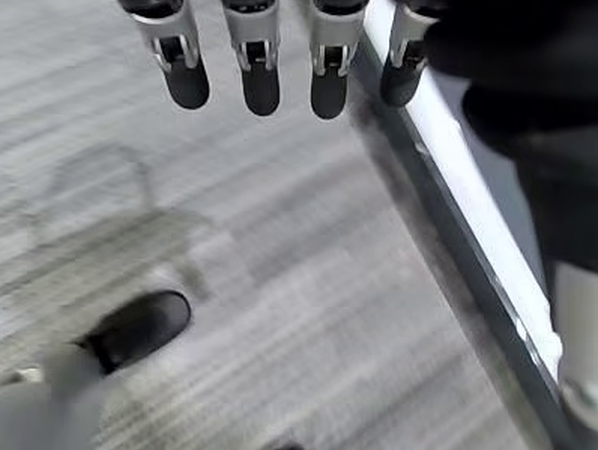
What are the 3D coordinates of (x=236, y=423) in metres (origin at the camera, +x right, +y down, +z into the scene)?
(-0.075, 0.239, 0.580)

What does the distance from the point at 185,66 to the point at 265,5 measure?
1.43 inches

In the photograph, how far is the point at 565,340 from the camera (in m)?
0.08

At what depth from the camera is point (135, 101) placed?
59.0 centimetres

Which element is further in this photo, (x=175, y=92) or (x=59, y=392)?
(x=59, y=392)

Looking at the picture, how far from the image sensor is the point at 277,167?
24.46 inches

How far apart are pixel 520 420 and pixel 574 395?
67.6 centimetres

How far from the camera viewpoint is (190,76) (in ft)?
0.53

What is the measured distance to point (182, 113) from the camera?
60.1cm

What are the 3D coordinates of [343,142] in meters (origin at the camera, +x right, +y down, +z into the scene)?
(0.061, -0.115, 0.645)

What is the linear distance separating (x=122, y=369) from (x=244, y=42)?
19.51 inches

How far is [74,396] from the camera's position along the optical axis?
1.259ft

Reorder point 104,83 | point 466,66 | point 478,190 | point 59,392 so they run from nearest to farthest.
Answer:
point 466,66 → point 59,392 → point 478,190 → point 104,83

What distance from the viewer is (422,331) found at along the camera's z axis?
2.103 feet

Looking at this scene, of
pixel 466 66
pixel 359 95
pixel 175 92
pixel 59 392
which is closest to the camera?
pixel 466 66

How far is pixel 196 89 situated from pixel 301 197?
0.45 m

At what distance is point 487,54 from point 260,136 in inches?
22.62

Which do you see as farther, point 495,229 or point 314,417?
point 314,417

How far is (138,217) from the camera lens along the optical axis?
578mm

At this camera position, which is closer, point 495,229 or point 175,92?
point 175,92

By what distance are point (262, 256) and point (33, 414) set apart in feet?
1.13

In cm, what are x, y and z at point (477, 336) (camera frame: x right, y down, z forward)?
(25.3, 15.8, 65.9)

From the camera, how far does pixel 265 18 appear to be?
0.14m
